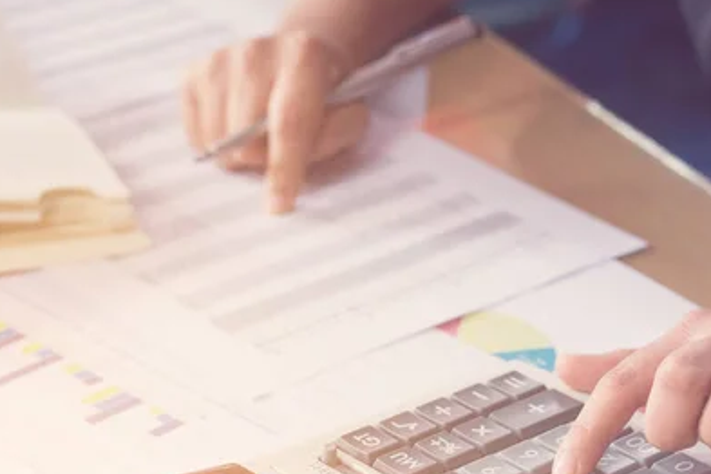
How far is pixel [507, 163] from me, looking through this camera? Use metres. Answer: Roughly 0.968m from the viewpoint.
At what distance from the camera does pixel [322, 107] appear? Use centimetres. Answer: I'd estimate 95.1cm.
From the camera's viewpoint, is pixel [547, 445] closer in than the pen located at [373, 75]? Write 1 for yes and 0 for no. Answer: 1
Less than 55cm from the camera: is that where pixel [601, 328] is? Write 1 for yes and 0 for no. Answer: 0
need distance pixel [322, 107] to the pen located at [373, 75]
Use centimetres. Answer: Around 7.1cm, point to point.
